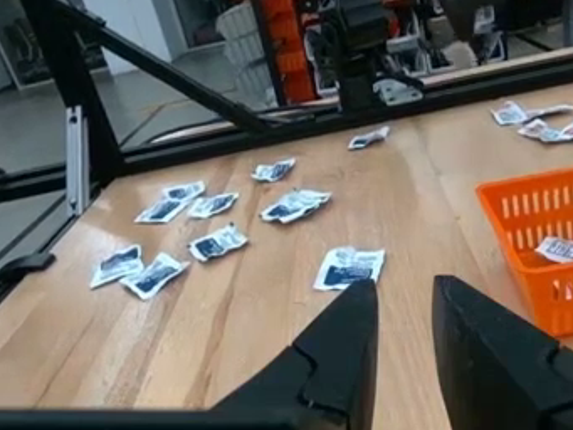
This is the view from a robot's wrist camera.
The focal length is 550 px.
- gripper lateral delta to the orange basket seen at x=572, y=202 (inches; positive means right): 5.7
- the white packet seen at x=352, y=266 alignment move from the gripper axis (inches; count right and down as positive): [-0.2, 5.4]
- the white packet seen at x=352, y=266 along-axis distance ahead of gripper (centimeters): 28.2
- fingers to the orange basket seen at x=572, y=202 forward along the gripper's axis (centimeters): 25.5
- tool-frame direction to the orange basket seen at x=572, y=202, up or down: down
